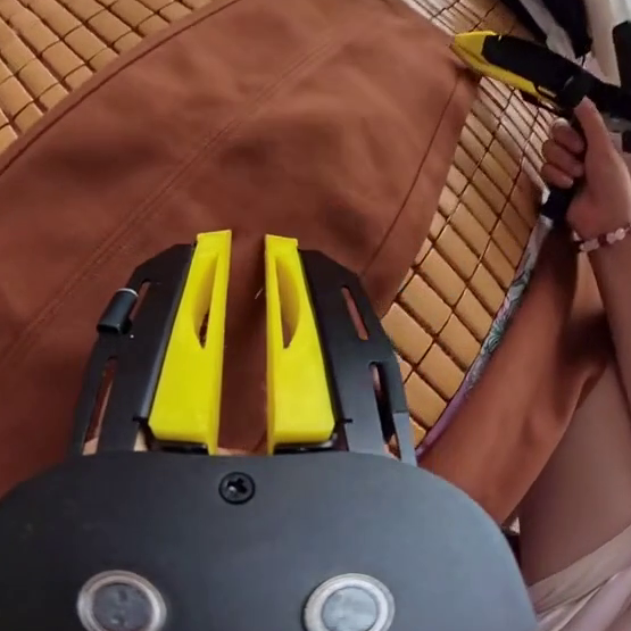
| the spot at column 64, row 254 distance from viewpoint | 0.141 meters |
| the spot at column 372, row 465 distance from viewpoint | 0.061 meters |
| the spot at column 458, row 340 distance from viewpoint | 0.223 meters |
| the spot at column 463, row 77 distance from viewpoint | 0.243 meters |
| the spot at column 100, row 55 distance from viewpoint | 0.145 meters |
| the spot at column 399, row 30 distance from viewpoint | 0.229 meters |
